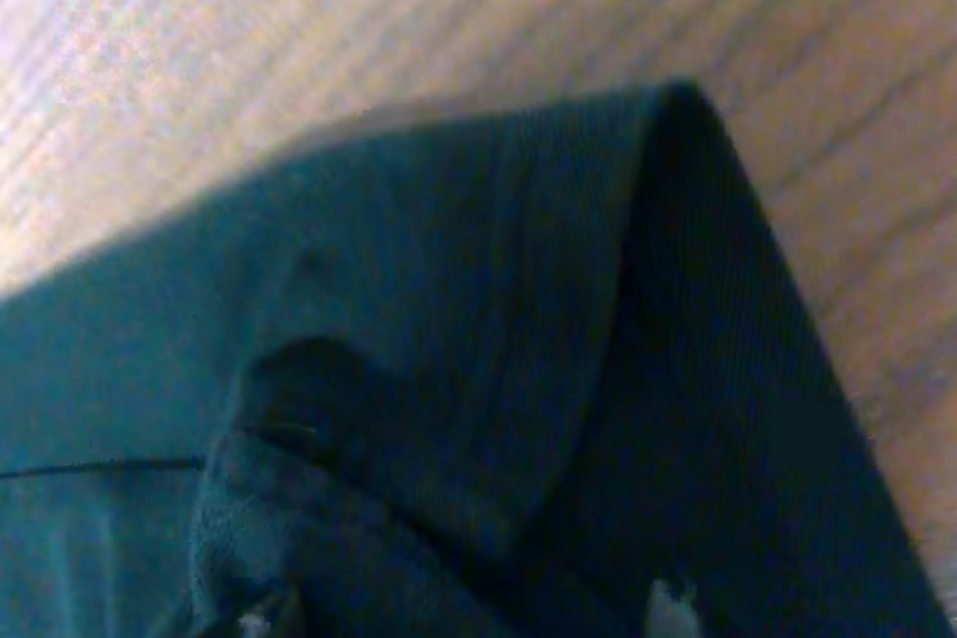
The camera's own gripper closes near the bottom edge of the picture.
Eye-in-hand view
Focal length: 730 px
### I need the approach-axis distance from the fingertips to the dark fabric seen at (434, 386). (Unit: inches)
1.0 in.

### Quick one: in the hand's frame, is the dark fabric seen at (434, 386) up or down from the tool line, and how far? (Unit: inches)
0.9 in up.

